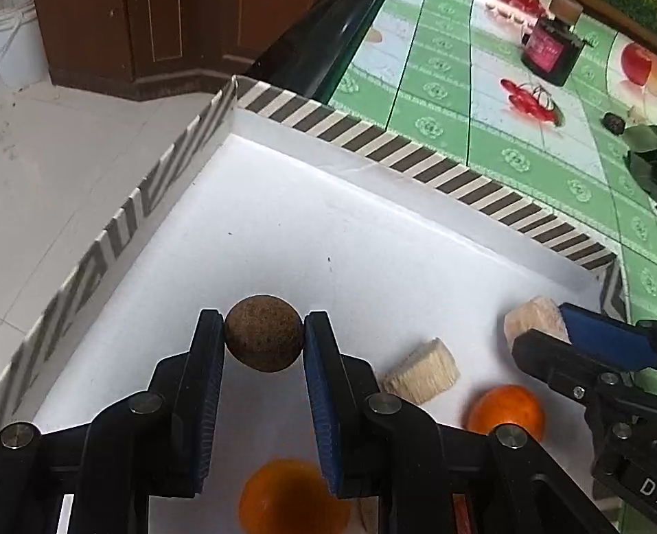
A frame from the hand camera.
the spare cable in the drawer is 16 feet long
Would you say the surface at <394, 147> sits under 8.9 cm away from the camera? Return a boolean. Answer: false
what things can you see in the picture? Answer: there are black grippers, a brown ball-like object, orange round objects, pale tan chunks, a striped-rim tray, a small dark bottle and a patterned table covering.
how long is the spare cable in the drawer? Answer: the spare cable is 16 feet long.
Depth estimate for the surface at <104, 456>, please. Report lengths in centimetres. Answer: 6.2
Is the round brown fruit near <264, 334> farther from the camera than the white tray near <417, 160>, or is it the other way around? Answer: white tray
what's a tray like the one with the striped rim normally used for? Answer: holding or carrying things
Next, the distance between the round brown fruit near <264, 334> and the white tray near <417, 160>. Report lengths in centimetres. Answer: 11.9
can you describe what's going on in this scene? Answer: a black gripper is holding a round brown ball-like object above a white tray with a striped rim. there are orange round objects and pale tan chunks in the tray, and another gripper arm reaches in from the right. the tray sits by a green and white patterned covering, with a pale tiled floor off to the left.
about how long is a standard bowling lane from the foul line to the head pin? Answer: about 60 feet
